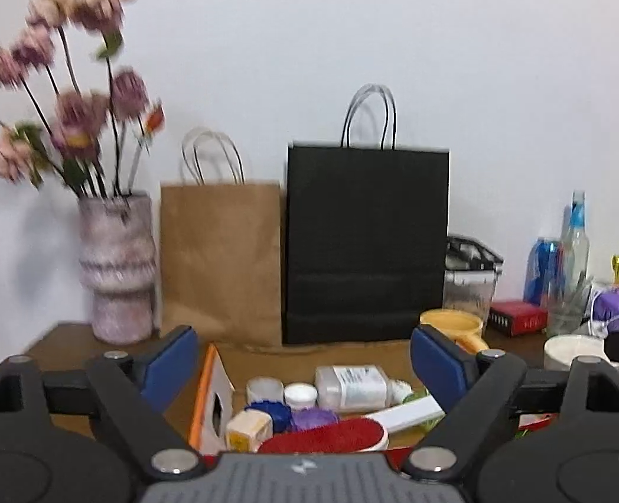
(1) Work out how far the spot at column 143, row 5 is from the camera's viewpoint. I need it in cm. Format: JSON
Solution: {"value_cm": 67.6}
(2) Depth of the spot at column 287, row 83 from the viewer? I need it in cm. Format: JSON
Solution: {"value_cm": 73.2}
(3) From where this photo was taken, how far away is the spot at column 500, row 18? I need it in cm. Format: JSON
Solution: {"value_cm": 73.7}
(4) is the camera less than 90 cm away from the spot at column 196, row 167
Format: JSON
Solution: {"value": true}
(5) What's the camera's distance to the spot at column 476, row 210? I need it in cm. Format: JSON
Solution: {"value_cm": 81.0}
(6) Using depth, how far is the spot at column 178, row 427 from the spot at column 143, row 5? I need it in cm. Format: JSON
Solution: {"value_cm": 70.1}
